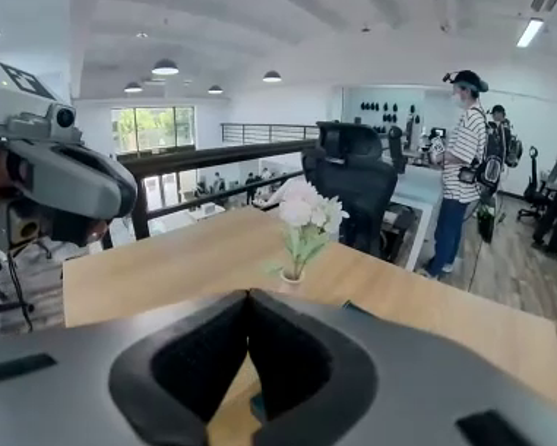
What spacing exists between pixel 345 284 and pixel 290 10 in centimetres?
536.4

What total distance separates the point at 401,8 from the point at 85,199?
5.579 metres

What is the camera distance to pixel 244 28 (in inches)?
152.33

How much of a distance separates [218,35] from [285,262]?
19.779 ft

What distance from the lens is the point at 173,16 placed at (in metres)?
2.970

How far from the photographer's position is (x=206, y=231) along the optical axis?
81.0cm

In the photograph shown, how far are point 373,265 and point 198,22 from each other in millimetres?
5569

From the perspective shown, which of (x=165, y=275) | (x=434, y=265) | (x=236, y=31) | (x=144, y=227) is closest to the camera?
(x=165, y=275)

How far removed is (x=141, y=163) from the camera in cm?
73.1

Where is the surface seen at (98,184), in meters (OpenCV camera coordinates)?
(-0.111, -0.020, 0.109)

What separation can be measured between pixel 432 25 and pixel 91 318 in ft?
21.747

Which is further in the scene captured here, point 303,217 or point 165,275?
point 165,275

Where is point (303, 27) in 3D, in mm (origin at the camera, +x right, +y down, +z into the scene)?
(767, -4713, 4138)

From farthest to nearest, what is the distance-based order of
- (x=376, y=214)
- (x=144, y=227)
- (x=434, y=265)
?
(x=434, y=265)
(x=376, y=214)
(x=144, y=227)

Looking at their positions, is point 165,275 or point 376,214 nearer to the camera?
point 165,275

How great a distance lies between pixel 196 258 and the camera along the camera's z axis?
2.172 feet

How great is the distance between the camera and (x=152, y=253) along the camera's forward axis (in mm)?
651

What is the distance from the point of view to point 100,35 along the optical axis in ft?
9.197

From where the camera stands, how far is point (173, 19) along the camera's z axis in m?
3.076

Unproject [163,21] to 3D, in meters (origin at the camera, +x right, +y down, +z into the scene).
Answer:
(-2.349, -4.182, 3.037)

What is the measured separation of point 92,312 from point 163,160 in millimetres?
619

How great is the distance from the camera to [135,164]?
713 mm

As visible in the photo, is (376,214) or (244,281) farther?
(376,214)
